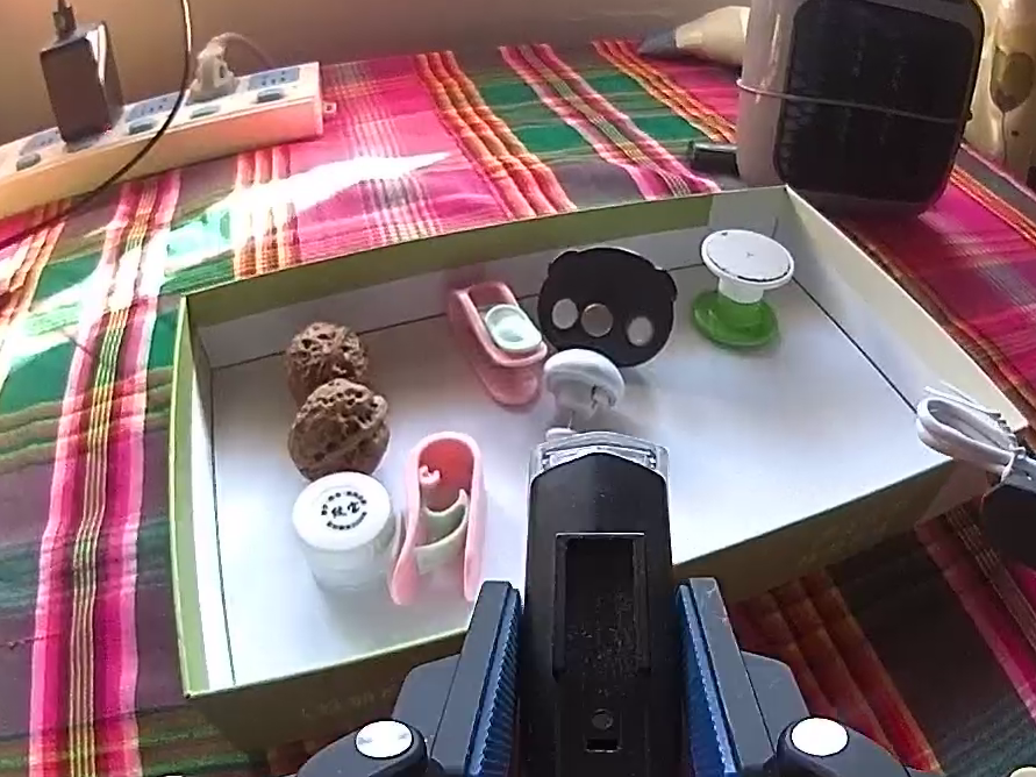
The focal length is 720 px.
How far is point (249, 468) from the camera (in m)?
0.204
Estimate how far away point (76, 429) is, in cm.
21.0
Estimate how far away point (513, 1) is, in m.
0.529
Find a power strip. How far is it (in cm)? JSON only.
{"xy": [208, 127], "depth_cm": 34.2}
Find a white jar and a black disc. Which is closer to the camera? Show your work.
White jar: at (349, 530), depth ≈ 17.1 cm
Black disc: at (608, 307), depth ≈ 24.1 cm
Compare the depths: 17.1 < 24.1
Answer: white jar
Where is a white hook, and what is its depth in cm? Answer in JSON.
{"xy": [585, 385], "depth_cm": 21.4}
